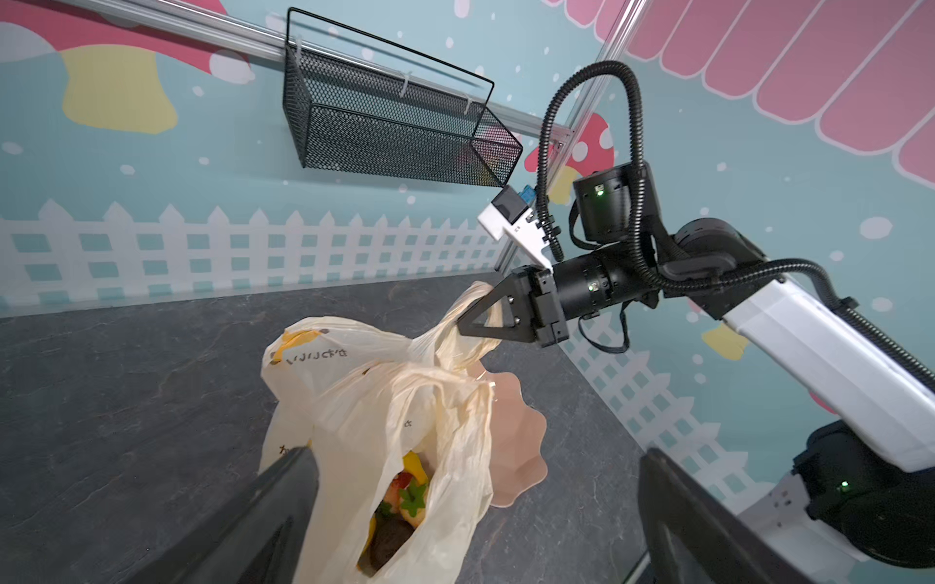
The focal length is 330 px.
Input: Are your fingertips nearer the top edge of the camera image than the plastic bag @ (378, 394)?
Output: No.
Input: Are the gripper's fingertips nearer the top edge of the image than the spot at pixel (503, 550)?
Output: Yes.
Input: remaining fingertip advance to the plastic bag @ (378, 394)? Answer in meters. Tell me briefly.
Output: 0.110 metres forward.
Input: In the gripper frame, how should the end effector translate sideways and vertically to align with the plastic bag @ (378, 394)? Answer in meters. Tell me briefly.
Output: Shift 0.064 metres to the left and 0.080 metres down.
